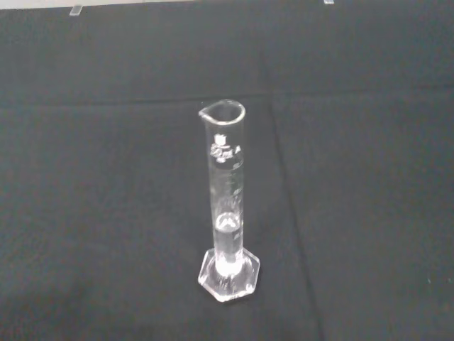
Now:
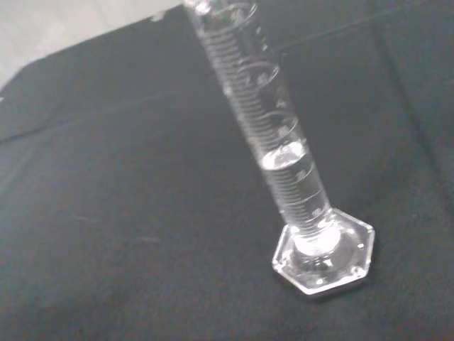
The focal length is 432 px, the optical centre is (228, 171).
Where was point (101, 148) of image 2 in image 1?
[34, 151]
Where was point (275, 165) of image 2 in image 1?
[225, 230]
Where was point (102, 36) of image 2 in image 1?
[10, 12]
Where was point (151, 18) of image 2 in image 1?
[69, 11]
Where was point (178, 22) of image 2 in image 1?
[97, 28]
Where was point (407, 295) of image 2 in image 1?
[275, 304]
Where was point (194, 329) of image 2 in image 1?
[143, 318]
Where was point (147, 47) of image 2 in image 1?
[66, 46]
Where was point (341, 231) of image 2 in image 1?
[243, 261]
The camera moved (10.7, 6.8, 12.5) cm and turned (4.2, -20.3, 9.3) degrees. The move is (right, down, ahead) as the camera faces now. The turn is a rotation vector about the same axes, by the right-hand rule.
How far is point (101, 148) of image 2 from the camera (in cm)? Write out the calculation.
Match in image 1: (34, 151)
Lens distortion: small
With the camera's turn undone = (34, 151) rotated by (-4.2, 20.3, -9.3) degrees = (200, 200)
Shift in x = 200 - 101 = 99 px
Pixels from centre = 200 - 228 = -28 px
Depth = (focal length * move right - pixels from centre * move ahead) / shift = (432 * 10.7 - (-28) * 12.5) / 99 = (4622.4 - (-350)) / 99 = 4972.4 / 99 = 50.2 cm
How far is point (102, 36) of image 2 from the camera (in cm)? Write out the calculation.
Match in image 1: (10, 12)
Lens distortion: small
With the camera's turn undone = (10, 12) rotated by (-4.2, 20.3, -9.3) degrees = (164, 83)
Shift in x = 164 - 102 = 62 px
Pixels from centre = 164 - 228 = -64 px
Depth = (focal length * move right - pixels from centre * move ahead) / shift = (432 * 10.7 - (-64) * 12.5) / 62 = (4622.4 - (-800)) / 62 = 5422.4 / 62 = 87.5 cm
